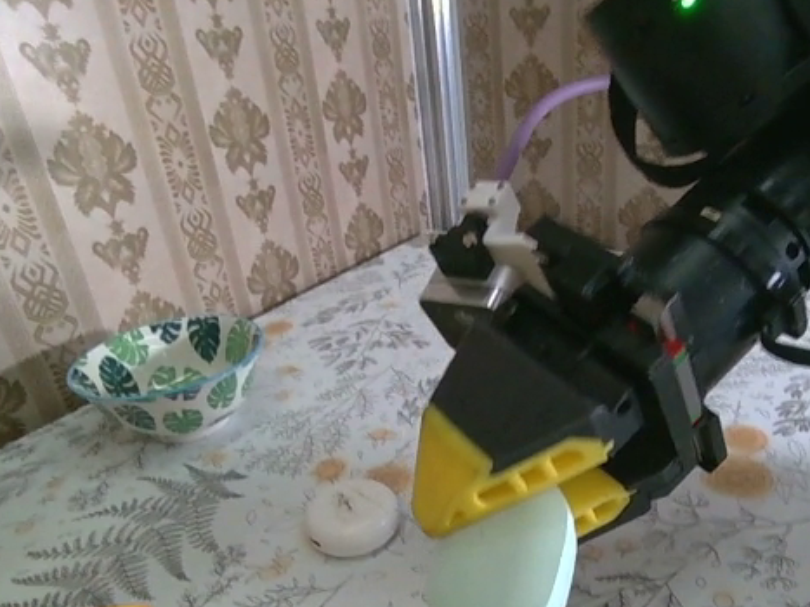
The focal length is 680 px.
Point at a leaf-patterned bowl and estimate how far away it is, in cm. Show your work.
Pixel: (170, 394)
Edges: (68, 378), (250, 378)
Size in the image = 250 − 68 = 182 px
True size ≈ 11.4 cm
Depth = focal length × true size ÷ size in the image = 680 × 11.4 ÷ 182 = 42.6 cm
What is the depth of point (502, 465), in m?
0.20
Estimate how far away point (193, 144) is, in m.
0.56
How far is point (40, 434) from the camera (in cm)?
47.2
